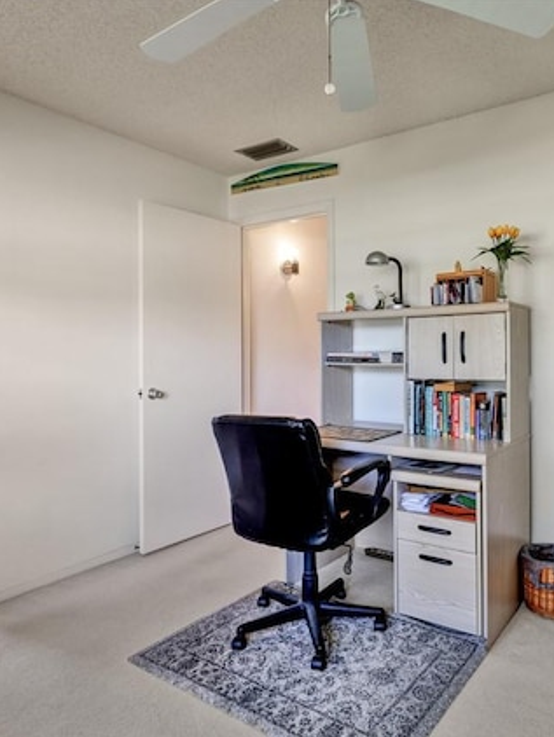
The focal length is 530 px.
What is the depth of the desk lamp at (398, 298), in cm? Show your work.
Edges: (368, 253), (406, 305)
Real size ≈ 36.5 cm
Apparent size = sqrt((406 - 368)^2 + (305 - 253)^2) = 64 px
Depth = focal length * real size / apparent size = 530 * 36.5 / 64 = 302.3 cm
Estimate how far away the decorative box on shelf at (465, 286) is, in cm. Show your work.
Edges: (431, 285), (498, 281)
Real size ≈ 34.0 cm
Apparent size = sqrt((498 - 431)^2 + (285 - 281)^2) = 67 px
Depth = focal length * real size / apparent size = 530 * 34.0 / 67 = 269.0 cm
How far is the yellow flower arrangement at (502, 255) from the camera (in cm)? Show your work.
Edges: (508, 224), (501, 298)
Real size ≈ 36.7 cm
Apparent size = sqrt((508 - 501)^2 + (298 - 224)^2) = 74 px
Depth = focal length * real size / apparent size = 530 * 36.7 / 74 = 262.9 cm
